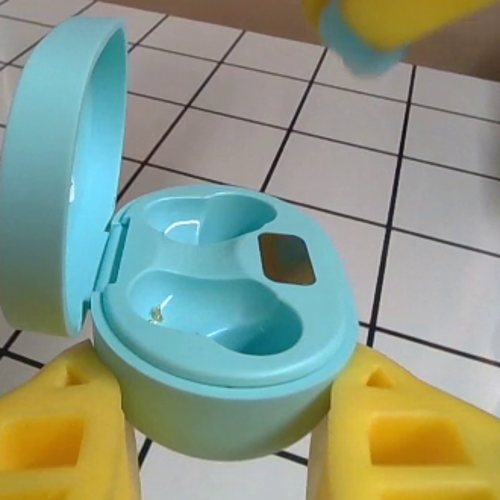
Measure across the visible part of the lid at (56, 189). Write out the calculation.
Real span ≈ 4.9 cm
Endpoints: (39, 330), (78, 19)
Apparent span = √((78 − 39)² + (330 − 19)²) = 313 px
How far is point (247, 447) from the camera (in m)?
0.079
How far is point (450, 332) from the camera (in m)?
0.375
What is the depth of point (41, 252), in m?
0.082
